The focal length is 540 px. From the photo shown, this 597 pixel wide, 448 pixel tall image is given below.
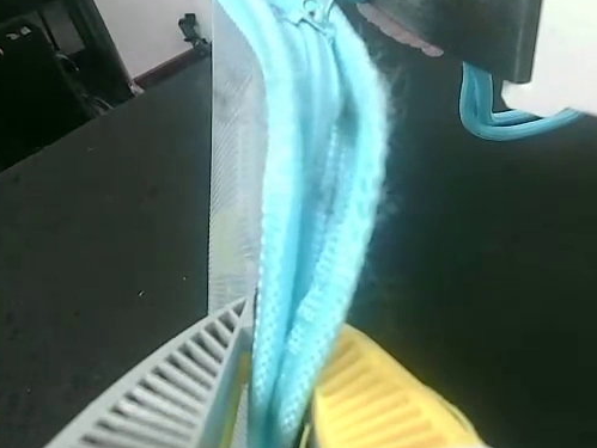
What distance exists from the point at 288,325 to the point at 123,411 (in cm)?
3.3

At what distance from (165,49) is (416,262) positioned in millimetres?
1519

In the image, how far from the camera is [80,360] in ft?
1.033

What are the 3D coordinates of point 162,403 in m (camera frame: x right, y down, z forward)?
(-0.022, 0.029, 0.091)

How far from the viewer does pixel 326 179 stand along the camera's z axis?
0.367ft

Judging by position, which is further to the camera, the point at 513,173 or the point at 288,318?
the point at 513,173

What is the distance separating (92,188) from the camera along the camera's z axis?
40.2cm

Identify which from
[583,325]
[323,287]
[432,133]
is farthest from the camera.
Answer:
[432,133]

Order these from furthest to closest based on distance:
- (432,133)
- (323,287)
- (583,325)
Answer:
(432,133)
(583,325)
(323,287)

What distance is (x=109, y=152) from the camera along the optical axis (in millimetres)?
424

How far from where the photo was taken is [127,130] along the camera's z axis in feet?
1.429

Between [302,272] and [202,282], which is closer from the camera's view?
[302,272]

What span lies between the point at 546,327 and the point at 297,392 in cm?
20.6

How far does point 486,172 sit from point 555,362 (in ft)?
0.411

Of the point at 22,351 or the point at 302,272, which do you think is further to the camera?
the point at 22,351

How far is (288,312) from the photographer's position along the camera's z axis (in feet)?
0.350

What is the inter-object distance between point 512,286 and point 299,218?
213 mm

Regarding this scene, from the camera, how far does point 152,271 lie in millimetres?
343

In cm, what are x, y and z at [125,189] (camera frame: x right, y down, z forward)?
(-12.4, -2.5, 39.5)

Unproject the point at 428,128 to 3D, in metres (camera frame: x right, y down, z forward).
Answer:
(0.089, -0.066, 0.369)

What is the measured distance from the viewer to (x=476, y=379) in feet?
0.854

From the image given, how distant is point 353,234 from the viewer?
0.345ft

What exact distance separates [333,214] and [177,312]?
230 mm
